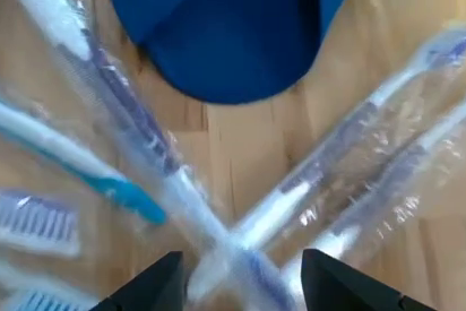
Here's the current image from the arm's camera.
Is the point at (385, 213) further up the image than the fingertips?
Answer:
yes
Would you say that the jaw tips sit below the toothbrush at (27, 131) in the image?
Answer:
yes
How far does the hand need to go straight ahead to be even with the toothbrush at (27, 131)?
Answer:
3.1 cm
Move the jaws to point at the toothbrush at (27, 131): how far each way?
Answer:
left 7.5 cm, then up 3.4 cm
